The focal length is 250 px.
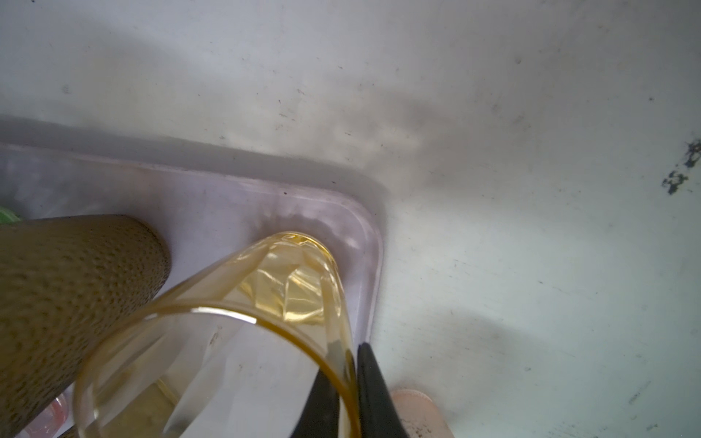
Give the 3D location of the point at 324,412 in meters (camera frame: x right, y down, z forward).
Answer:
(-0.006, 0.048, 0.063)

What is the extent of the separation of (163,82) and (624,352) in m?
0.331

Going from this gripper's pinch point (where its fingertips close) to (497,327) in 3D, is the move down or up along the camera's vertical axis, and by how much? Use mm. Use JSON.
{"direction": "down", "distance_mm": 20}

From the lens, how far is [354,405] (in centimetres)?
7.0

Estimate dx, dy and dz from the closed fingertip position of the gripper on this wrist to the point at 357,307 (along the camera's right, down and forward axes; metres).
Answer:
(0.006, 0.005, 0.063)

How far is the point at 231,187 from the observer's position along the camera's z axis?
14.4 centimetres

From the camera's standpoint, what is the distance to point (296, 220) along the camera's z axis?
0.148m

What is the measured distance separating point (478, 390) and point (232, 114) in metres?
0.237

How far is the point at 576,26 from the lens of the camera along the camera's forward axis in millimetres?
125

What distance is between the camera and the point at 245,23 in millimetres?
126

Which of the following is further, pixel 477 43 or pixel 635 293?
pixel 635 293

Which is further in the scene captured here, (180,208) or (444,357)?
(444,357)

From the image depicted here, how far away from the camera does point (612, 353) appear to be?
169 mm

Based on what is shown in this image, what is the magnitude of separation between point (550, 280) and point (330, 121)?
16.6 cm

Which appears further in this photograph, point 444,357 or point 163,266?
point 444,357

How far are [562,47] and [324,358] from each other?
17.8cm

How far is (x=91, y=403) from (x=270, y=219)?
0.312 ft

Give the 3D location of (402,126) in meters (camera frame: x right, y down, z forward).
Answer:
(0.029, -0.046, 0.137)

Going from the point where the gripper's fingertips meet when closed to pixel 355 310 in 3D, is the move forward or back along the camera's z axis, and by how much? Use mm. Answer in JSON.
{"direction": "forward", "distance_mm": 64}

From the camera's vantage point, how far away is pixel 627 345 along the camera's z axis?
0.167 metres

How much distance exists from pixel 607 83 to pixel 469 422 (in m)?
0.225

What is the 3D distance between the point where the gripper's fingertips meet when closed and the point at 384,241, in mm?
72

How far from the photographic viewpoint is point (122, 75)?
133mm

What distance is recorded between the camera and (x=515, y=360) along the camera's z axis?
172 millimetres

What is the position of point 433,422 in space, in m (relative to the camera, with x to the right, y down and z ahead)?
(0.053, 0.123, 0.156)
